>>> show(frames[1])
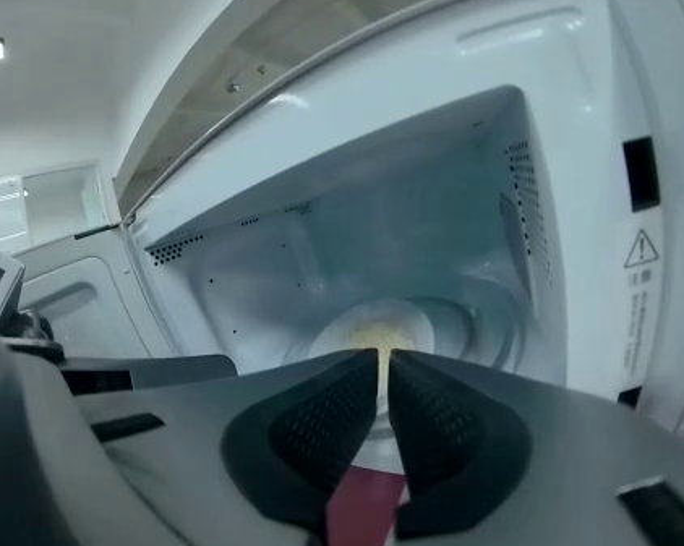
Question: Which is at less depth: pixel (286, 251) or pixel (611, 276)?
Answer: pixel (611, 276)

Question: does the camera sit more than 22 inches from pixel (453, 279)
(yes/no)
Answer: no

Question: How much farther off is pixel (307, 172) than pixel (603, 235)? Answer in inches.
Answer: 2.9

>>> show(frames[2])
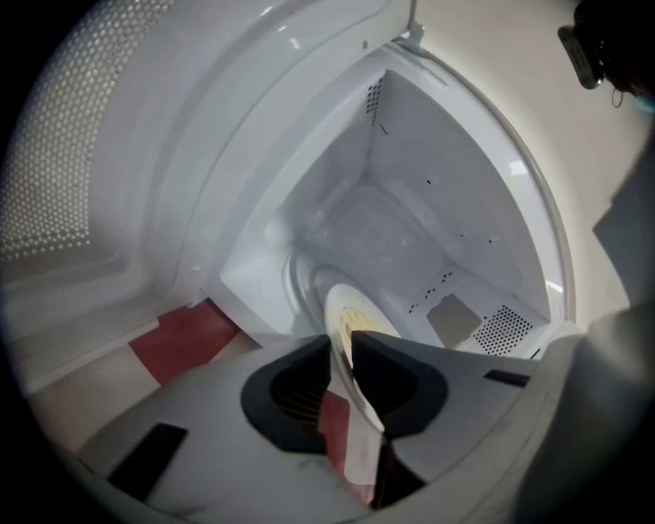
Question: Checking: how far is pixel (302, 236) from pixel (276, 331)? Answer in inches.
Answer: 6.9

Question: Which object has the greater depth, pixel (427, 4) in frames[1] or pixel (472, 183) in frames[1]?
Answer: pixel (472, 183) in frames[1]

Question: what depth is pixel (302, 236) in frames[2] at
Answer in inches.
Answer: 10.0

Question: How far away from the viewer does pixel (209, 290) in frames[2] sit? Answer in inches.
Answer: 3.8

